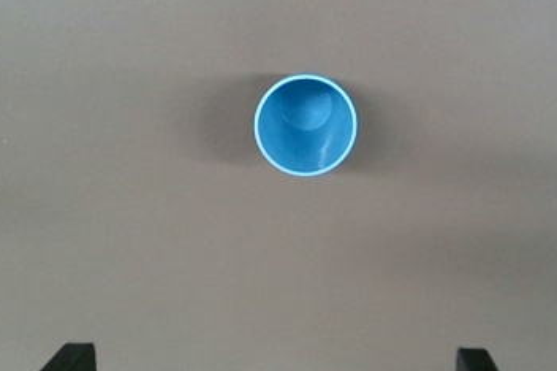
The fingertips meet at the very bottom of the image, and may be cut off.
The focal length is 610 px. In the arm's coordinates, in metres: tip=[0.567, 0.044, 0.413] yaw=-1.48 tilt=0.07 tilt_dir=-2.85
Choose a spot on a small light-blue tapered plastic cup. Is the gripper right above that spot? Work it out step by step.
Small light-blue tapered plastic cup: pixel (306, 118)
Where the gripper would land: (299, 119)
Offset right in the image ≈ 0.006 m
Offset up in the image ≈ 0.001 m
Image right, in the arm's axes = (cos(yaw), sin(yaw)) = (cos(-1.48), sin(-1.48)) = (0.091, -0.996)
Image up, in the arm's axes = (-sin(yaw), cos(yaw)) = (0.996, 0.091)
Move = offset right * image right + offset up * image up = 0.006 * (0.091, -0.996) + 0.001 * (0.996, 0.091) = (0.002, -0.006) m
Goal = tip + move = (0.567, 0.044) + (0.002, -0.006) = (0.569, 0.038) m
Distance to move = sqrt(0.002^2 + (-0.006)^2) = 0.006 m
Lined up (within 0.02 m)? 0.006 < 0.02, so yes
